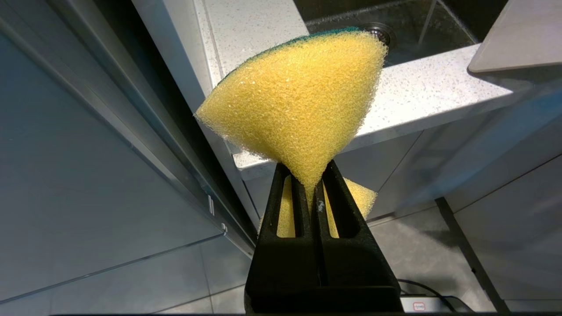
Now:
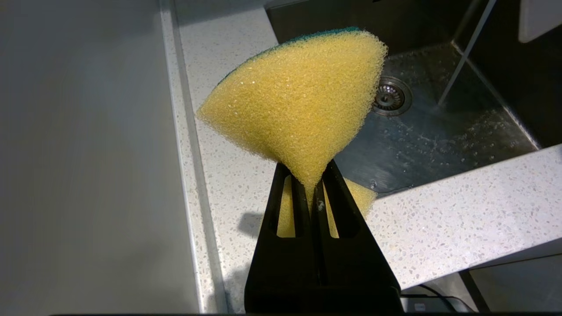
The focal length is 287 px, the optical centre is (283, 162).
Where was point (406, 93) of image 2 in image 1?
[392, 35]
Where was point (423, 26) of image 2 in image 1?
out of view
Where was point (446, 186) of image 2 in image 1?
[413, 65]
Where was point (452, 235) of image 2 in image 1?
[417, 96]
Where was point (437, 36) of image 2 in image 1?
out of view
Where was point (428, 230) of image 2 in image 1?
[398, 93]
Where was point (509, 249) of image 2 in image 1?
[460, 104]
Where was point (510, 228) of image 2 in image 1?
[462, 90]
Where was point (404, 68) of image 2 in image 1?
[390, 16]
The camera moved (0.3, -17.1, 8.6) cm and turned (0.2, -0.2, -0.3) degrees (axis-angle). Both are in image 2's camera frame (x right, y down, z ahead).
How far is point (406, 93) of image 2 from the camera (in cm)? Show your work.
Same point in image 1: (392, 35)
Lens distortion: small
With the camera's turn undone = (392, 35) rotated by (-0.2, 0.2, 0.3) degrees = (394, 37)
Shift in y = 37 − 93 = -56 px
Pixels from centre = 37 − 162 = -125 px
Depth = (focal length × move down − pixels from centre × move ahead) / shift = (287 × (-17.1) − (-125) × 8.6) / (-56) = (-4907.7 − (-1075)) / (-56) = -3832.7 / (-56) = 68.4 cm
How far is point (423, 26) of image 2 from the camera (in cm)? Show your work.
Same point in image 1: out of view, so can't triangulate
Depth ≈ 67.7 cm
